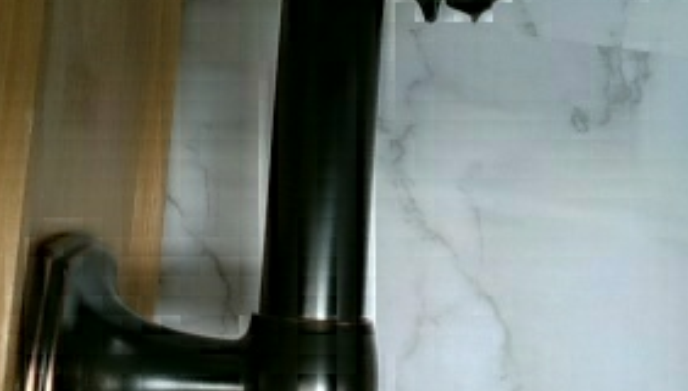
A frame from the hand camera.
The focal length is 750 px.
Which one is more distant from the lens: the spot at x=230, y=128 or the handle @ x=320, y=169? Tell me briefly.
The spot at x=230, y=128, I'd say.
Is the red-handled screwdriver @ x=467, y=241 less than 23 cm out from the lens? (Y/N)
I don't see the red-handled screwdriver anywhere in the frame.
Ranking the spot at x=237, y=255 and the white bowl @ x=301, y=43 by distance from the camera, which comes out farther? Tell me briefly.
The camera can't see the white bowl from here.
